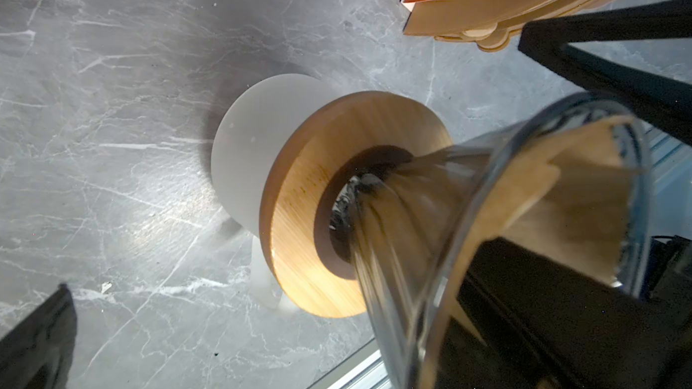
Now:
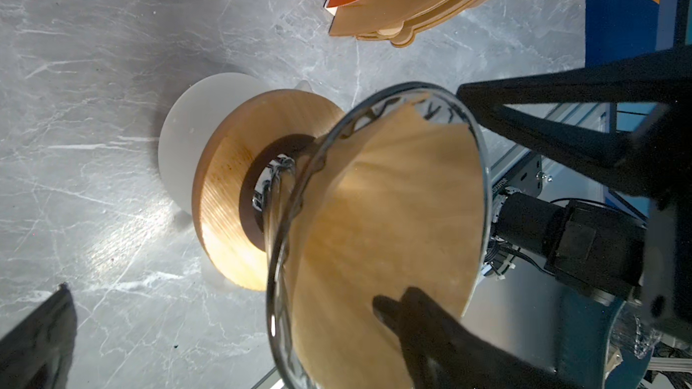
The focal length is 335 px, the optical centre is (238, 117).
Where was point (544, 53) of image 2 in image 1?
[652, 61]
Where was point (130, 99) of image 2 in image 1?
[184, 98]
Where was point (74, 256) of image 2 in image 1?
[121, 257]
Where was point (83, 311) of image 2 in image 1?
[126, 312]
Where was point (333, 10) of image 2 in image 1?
[411, 6]
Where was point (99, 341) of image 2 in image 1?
[141, 343]
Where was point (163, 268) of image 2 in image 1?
[207, 275]
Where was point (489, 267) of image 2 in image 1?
hidden
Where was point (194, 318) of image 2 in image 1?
[236, 327]
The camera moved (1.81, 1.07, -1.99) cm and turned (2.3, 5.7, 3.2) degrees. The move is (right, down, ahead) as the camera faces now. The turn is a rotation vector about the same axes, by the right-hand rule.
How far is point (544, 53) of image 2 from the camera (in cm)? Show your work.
Match in image 1: (652, 61)
Lens distortion: small
With the camera's turn undone = (652, 61) rotated by (-2.3, -5.7, -3.2) degrees = (572, 60)
Parallax in x = 572 - 544 = 28 px
Pixels from centre = 572 - 238 = 334 px
Depth = (focal length * move right - pixels from centre * move ahead) / parallax = (335 * 1.81 - 334 * (-1.99)) / 28 = (606.35 - (-664.66)) / 28 = 1271.01 / 28 = 45.4 cm
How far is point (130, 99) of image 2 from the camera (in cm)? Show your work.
Match in image 1: (184, 98)
Lens distortion: small
With the camera's turn undone = (184, 98) rotated by (-2.3, -5.7, -3.2) degrees = (149, 115)
Parallax in x = 149 - 130 = 19 px
Pixels from centre = 149 - 238 = -89 px
Depth = (focal length * move right - pixels from centre * move ahead) / parallax = (335 * 1.81 - (-89) * (-1.99)) / 19 = (606.35 - 177.11) / 19 = 429.24 / 19 = 22.6 cm
